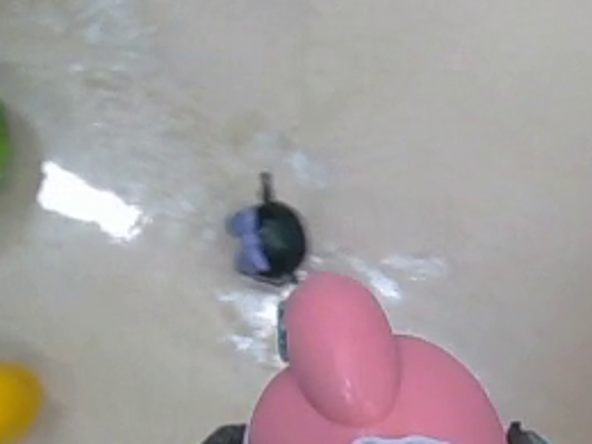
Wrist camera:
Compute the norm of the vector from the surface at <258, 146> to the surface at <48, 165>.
10.2 centimetres.
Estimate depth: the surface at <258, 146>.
46.5 centimetres.
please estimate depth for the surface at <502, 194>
46.8 centimetres.
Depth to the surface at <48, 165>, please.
45.8 centimetres.
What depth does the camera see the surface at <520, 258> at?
46.2 centimetres.
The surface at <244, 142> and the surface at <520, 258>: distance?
15.3 centimetres.
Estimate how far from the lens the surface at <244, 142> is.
46.5 centimetres.
